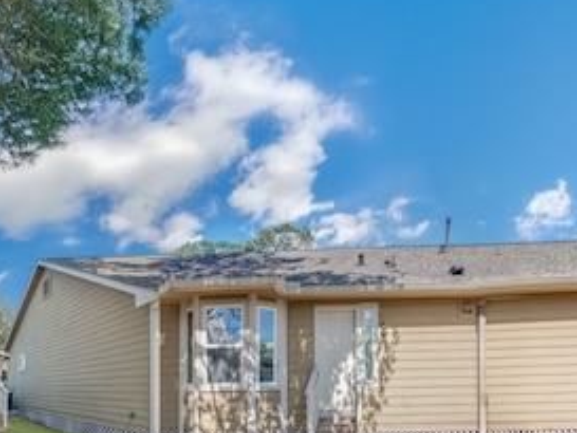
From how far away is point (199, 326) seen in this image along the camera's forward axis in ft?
52.8

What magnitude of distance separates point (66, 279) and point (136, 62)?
7.50m

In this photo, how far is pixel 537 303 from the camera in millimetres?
15847

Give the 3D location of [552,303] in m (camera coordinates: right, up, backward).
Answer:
(4.48, -1.47, -15.76)

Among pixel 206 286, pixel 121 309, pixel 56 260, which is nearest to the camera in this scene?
pixel 206 286

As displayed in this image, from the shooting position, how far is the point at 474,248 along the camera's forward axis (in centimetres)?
1967

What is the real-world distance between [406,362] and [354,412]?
1.28m

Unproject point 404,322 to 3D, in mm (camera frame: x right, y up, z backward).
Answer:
(2053, -1862, -16487)

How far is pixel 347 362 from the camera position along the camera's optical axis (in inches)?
653

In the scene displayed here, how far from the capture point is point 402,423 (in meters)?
16.2

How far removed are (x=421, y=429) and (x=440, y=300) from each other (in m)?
2.24

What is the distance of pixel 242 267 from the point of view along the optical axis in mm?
19247

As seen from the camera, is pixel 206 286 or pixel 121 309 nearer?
pixel 206 286

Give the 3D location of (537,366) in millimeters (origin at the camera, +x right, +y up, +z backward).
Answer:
(4225, -2541, -15775)

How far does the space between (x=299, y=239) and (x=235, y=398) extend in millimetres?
27452

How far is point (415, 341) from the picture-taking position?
16.4 m

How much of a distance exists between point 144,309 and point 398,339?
4.63m

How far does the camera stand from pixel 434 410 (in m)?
16.1

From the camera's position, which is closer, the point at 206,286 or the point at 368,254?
the point at 206,286

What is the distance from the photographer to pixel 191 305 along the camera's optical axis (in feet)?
53.2

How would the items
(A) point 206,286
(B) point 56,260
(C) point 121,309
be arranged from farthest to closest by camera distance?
(B) point 56,260
(C) point 121,309
(A) point 206,286

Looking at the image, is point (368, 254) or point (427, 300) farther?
point (368, 254)

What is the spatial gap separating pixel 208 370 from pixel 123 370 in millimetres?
2600
